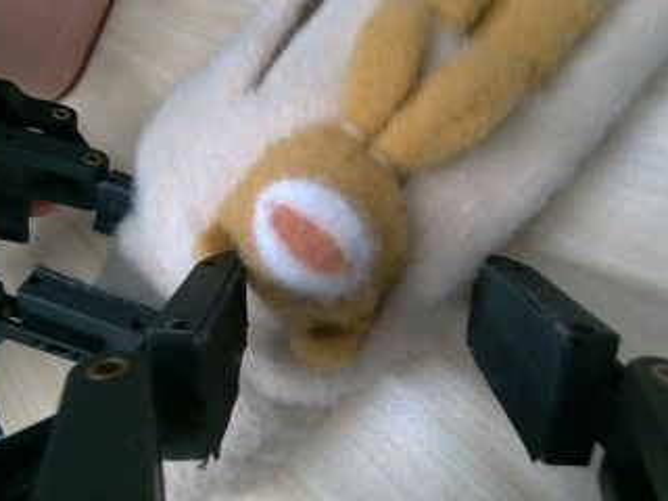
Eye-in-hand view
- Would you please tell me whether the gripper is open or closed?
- The gripper is open.
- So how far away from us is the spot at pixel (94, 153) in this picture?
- 14 centimetres
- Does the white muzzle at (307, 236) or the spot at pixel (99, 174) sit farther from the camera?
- the spot at pixel (99, 174)
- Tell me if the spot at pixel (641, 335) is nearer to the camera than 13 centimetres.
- yes
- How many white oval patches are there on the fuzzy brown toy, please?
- Just one
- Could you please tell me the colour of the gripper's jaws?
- Black
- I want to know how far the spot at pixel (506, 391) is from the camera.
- 8 centimetres
